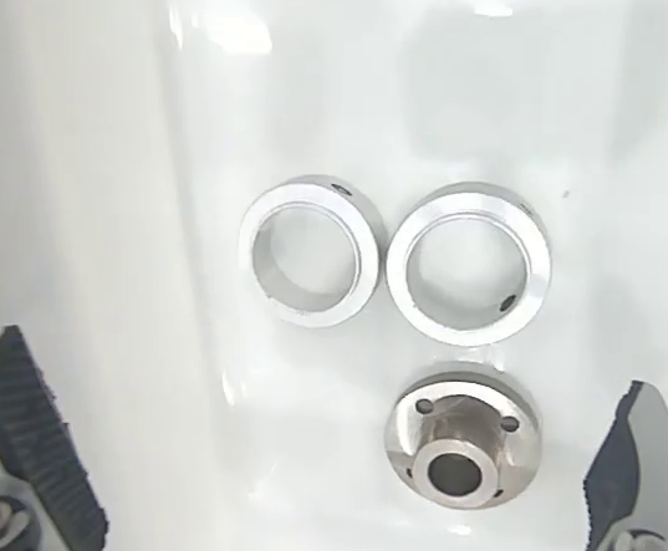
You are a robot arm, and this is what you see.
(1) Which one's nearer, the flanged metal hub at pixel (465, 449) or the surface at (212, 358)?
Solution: the flanged metal hub at pixel (465, 449)
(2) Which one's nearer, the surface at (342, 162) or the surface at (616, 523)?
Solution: the surface at (616, 523)
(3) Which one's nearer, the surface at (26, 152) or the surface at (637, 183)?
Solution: the surface at (637, 183)
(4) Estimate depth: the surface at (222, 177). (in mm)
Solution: 212 mm
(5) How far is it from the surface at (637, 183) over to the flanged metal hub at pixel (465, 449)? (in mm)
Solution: 95 mm
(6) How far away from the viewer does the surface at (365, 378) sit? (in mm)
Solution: 220 mm
